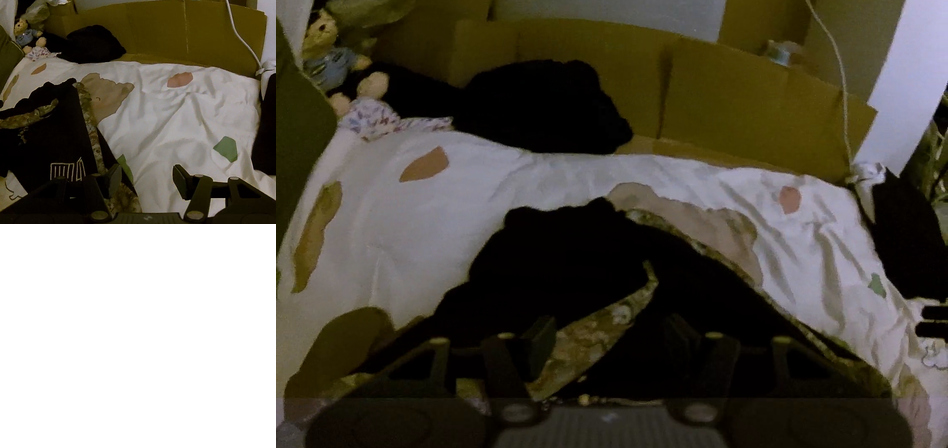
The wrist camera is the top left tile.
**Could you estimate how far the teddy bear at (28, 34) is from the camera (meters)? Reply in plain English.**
The estimated depth of the teddy bear at (28, 34) from the camera is 0.695 m.

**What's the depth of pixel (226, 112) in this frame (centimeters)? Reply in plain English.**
Along the camera's viewing axis, pixel (226, 112) is 31.4 cm out.

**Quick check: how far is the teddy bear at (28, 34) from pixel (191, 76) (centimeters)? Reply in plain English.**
Straight-line distance, the teddy bear at (28, 34) to pixel (191, 76): 90.2 cm.

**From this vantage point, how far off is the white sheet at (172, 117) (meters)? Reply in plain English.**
From the lens, the white sheet at (172, 117) is about 0.318 m away.

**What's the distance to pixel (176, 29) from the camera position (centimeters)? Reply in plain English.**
Measured from the camera, pixel (176, 29) is 45.2 cm away.

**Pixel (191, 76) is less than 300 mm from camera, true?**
no

